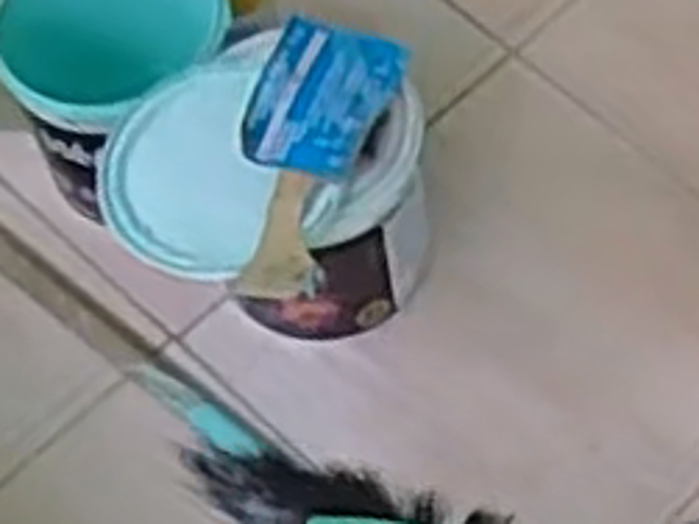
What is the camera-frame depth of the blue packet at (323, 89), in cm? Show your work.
Opposite edges: (351, 28), (293, 173)
Real size parallel to the image plane ~ 11.0 cm
Apparent size = sqrt((351 - 293)**2 + (173 - 28)**2) = 156 px
Focal length ~ 1770 px
Depth = focal length * real size / apparent size = 1770 * 11.0 / 156 = 124.8 cm
